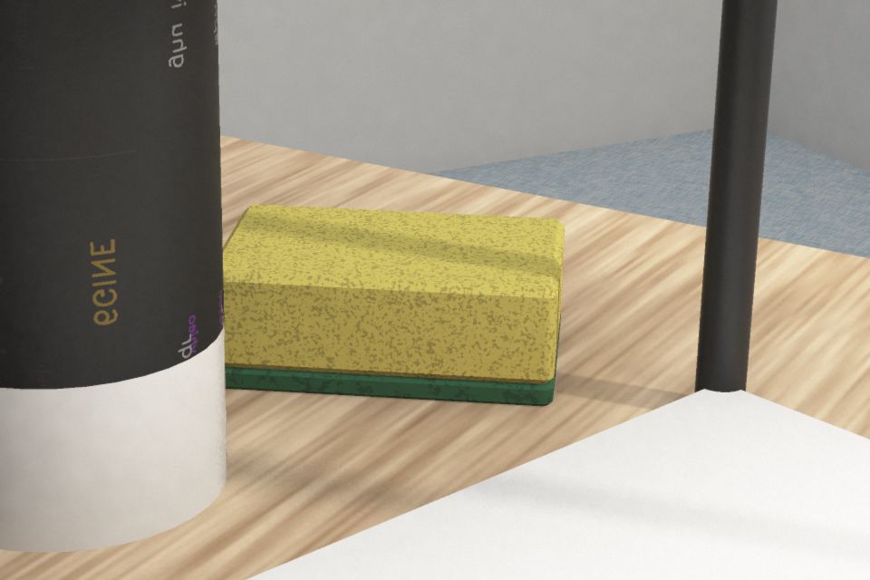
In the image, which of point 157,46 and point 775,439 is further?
point 775,439

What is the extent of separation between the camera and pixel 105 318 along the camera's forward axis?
421 mm

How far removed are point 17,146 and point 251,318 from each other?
12.3cm

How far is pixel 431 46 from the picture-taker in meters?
3.584

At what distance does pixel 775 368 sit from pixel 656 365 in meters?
0.033

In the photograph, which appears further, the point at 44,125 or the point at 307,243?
the point at 307,243

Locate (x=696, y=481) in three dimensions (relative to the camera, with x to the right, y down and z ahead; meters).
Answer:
(0.061, 0.045, 0.459)

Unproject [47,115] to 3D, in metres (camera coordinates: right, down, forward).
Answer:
(-0.080, -0.036, 0.402)

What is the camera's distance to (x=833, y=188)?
362.3cm

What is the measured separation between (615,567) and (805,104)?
3.531 metres

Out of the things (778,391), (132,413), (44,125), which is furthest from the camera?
(778,391)

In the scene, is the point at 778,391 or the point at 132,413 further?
the point at 778,391

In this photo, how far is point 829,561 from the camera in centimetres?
42.4

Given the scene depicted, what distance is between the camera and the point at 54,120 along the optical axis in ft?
1.321

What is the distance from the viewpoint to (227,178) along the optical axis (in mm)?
696

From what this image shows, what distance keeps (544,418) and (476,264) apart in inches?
1.80

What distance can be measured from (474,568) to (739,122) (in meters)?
0.137

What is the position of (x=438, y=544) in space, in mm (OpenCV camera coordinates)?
(1, 56, 428)

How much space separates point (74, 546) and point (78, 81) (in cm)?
10.7

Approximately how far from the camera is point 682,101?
392.5 cm

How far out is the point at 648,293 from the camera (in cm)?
59.7

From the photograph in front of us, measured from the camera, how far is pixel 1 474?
0.432m

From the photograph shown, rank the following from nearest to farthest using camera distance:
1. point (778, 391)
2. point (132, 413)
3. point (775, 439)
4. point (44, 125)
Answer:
1. point (44, 125)
2. point (132, 413)
3. point (775, 439)
4. point (778, 391)
